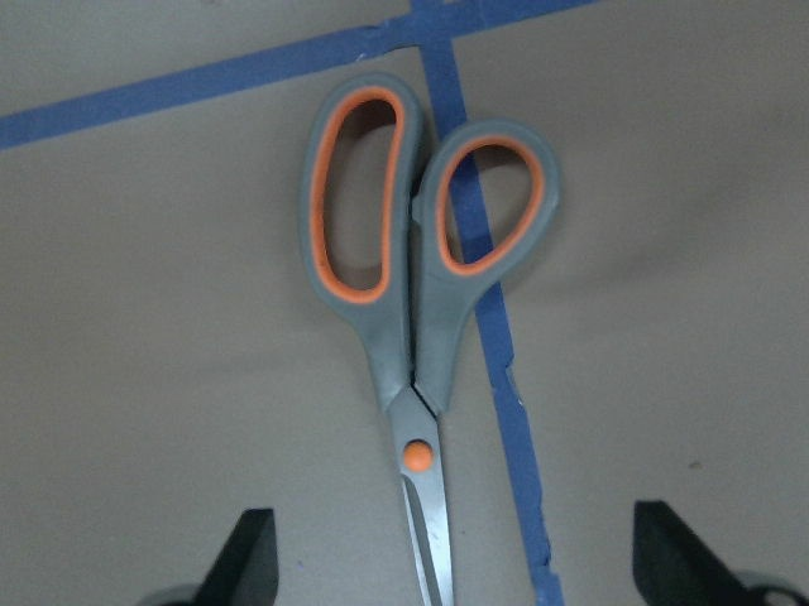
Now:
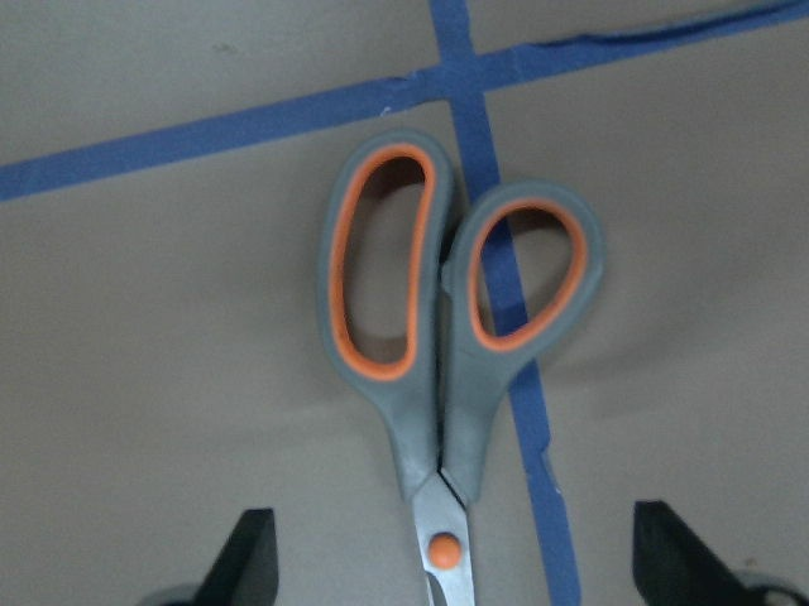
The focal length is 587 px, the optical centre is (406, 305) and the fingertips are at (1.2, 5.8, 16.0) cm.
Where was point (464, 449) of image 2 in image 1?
[434, 365]
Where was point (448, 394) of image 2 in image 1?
[419, 316]
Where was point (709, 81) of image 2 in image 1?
[657, 26]
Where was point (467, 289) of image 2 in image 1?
[435, 219]
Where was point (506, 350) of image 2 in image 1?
[471, 274]
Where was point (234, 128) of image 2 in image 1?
[222, 75]
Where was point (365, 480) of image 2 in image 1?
[347, 395]
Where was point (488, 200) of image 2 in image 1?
[454, 137]
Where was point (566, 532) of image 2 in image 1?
[529, 439]
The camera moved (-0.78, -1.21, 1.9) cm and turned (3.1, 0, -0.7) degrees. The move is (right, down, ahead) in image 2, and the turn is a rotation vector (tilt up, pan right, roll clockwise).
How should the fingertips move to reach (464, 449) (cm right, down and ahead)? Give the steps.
Match in image 1: (434, 365)
Lens distortion: small
With the camera's turn undone = (434, 365) rotated by (-3.1, 0, 0.7) degrees = (433, 398)
Parallax in y = 398 - 449 = -51 px
Pixels from centre = 398 - 305 = 93 px
Depth = (focal length * move down - pixels from centre * move ahead) / parallax = (587 * (-1.21) - 93 * 1.9) / (-51) = (-710.27 - 176.7) / (-51) = -886.97 / (-51) = 17.4 cm
Right of the camera = (x - centre x) * depth / focal length = (464 - 406) * 17.4 / 587 = 1.7 cm
Down from the camera = (y - centre y) * depth / focal length = (449 - 305) * 17.4 / 587 = 4.3 cm
Offset = (right, down, depth) - fingertips = (1.7, 4.3, 17.4) - (1.2, 5.8, 16.0) = (0.5, -1.5, 1.4) cm
Between the fingers? no
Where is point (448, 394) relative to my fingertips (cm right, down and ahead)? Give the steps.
Match in image 1: (419, 316)
Lens distortion: small
With the camera's turn undone = (419, 316) rotated by (-3.1, 0, 0.7) degrees = (419, 348)
Parallax in y = 348 - 394 = -46 px
Pixels from centre = 348 - 305 = 43 px
Depth = (focal length * move down - pixels from centre * move ahead) / parallax = (587 * (-1.21) - 43 * 1.9) / (-46) = (-710.27 - 81.7) / (-46) = -791.97 / (-46) = 17.2 cm
Right of the camera = (x - centre x) * depth / focal length = (448 - 406) * 17.2 / 587 = 1.2 cm
Down from the camera = (y - centre y) * depth / focal length = (394 - 305) * 17.2 / 587 = 2.6 cm
Offset = (right, down, depth) - fingertips = (1.2, 2.6, 17.2) - (1.2, 5.8, 16.0) = (0.0, -3.2, 1.2) cm
Between the fingers? no
